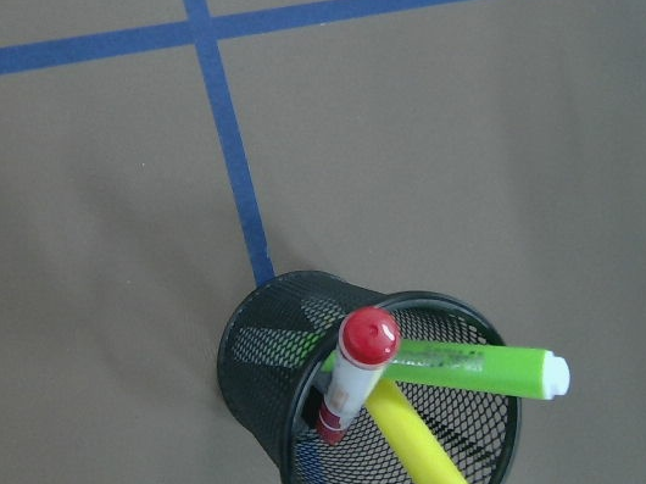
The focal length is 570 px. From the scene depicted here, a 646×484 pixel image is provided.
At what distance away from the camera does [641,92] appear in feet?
1.160

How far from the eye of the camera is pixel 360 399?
0.176 meters

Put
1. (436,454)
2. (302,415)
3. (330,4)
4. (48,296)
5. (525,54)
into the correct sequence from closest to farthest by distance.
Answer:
1. (436,454)
2. (302,415)
3. (48,296)
4. (330,4)
5. (525,54)

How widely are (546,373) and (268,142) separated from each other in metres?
0.153

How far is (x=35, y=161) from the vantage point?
0.727ft

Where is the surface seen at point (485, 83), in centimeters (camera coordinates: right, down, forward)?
(8.8, -8.6, 30.6)

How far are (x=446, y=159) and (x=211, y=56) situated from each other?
13.2 cm

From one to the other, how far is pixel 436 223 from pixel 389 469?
0.126 meters

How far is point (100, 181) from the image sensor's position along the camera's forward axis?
9.12 inches

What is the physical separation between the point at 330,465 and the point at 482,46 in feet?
0.735

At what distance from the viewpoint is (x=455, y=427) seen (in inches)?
8.90

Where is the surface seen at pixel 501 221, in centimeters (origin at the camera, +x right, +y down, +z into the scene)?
(9.9, -1.2, 31.6)

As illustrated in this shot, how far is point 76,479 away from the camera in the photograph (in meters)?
0.236

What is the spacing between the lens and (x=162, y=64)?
0.781 feet

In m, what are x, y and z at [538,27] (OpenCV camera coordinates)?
(0.121, -0.121, 0.317)

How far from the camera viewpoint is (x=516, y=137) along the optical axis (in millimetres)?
317

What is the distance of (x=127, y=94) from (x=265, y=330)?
11.4 cm

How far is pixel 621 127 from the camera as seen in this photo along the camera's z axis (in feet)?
1.142

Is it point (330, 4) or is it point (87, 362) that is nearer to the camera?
point (87, 362)

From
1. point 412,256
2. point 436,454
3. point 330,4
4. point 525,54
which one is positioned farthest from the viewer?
point 525,54

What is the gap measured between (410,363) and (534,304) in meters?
0.168

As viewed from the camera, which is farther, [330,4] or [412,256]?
[412,256]

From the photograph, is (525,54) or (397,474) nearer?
(397,474)
